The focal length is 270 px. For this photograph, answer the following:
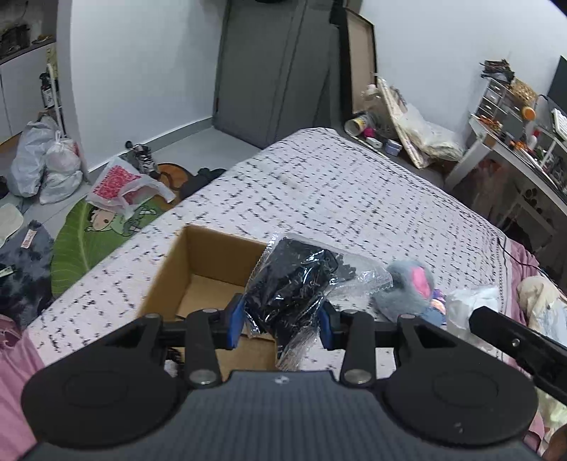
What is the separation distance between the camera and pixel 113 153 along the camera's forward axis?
3.656ft

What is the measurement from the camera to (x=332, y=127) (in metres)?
0.840

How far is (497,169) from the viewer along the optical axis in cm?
76.2

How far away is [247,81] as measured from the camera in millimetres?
1350

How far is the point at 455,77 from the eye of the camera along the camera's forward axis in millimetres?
771

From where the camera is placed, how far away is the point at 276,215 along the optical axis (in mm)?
474

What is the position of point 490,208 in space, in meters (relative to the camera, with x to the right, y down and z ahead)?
(0.871, -0.116, 0.838)

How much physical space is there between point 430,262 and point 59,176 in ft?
4.752

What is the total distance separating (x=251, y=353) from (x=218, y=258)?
4.90 inches

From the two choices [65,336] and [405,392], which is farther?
[65,336]

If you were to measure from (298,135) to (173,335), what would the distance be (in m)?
0.705

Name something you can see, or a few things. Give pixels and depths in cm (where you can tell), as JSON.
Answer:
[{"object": "patterned bedspread", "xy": [337, 199], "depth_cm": 53.8}, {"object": "open cardboard box", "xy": [198, 270], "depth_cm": 34.5}, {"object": "desk", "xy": [518, 157]}, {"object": "clear plastic bag", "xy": [292, 284]}]

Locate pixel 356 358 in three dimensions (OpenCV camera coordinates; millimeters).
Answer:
(21, 34, 67)

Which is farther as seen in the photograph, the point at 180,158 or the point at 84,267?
the point at 180,158

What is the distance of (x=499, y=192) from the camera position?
0.787m

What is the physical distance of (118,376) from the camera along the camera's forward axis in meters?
0.052

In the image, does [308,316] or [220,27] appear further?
[220,27]

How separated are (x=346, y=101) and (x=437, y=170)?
0.426m
